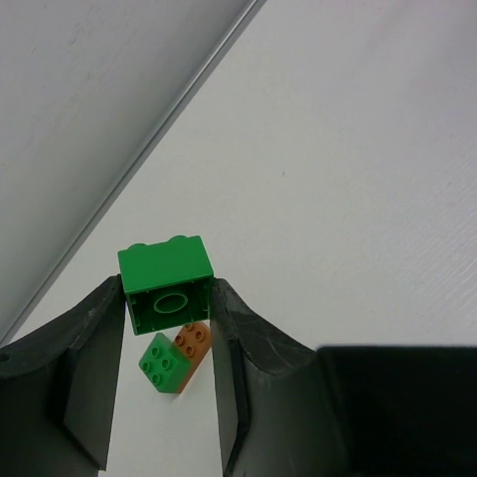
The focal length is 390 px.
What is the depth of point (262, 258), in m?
0.333
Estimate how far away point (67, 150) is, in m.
0.503
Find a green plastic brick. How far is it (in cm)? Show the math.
Position in the image: (169, 275)
Edges: (124, 292), (212, 272)
Apparent span = sqrt((212 - 124)^2 + (292 - 272)^2) = 90 px
Actual span: about 3.0 cm
Distance from the camera = focal length * actual span / apparent span = 390 * 3.0 / 90 = 13.0 cm
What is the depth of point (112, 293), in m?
0.126
